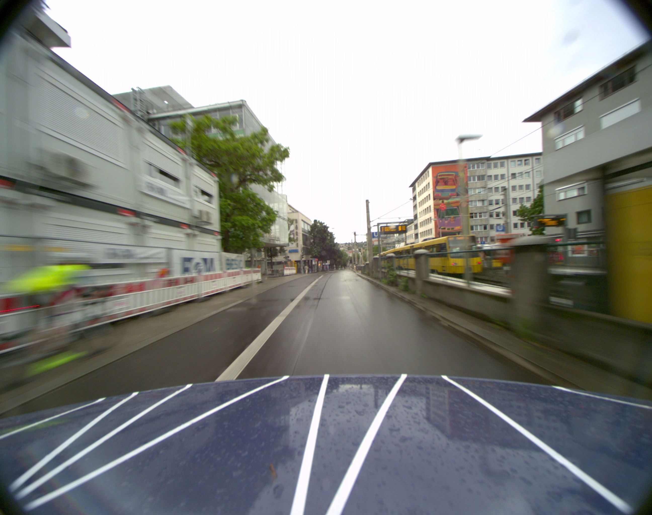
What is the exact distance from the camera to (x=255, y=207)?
46.1 ft

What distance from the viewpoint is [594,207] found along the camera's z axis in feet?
9.69

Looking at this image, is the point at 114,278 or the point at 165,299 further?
the point at 165,299

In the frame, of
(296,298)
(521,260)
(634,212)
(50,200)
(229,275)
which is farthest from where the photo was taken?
(229,275)

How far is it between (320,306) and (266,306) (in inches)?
79.1

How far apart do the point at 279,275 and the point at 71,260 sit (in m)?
21.6

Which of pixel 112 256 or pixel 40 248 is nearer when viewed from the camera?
pixel 40 248

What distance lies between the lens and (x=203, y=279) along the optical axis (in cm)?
918

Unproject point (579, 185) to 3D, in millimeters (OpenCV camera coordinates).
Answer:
(3322, -987, 3019)

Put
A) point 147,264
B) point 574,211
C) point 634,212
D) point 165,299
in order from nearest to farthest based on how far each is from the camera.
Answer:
point 634,212
point 147,264
point 165,299
point 574,211

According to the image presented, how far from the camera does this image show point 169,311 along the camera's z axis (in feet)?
24.1

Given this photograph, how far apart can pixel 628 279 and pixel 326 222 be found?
53768 millimetres

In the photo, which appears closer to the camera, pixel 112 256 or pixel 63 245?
pixel 63 245

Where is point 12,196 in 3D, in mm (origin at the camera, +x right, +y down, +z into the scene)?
(-5353, -1076, 3894)

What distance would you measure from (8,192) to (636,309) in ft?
30.2

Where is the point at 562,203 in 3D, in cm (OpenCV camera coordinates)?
(2461, -589, 2394)

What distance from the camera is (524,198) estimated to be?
5056 centimetres

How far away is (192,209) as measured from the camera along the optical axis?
30.0ft

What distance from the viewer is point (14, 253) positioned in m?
3.91

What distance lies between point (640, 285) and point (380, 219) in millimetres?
17301

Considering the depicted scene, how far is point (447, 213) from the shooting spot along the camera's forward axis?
171 ft

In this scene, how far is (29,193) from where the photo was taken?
413cm

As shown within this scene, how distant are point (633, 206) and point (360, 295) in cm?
827
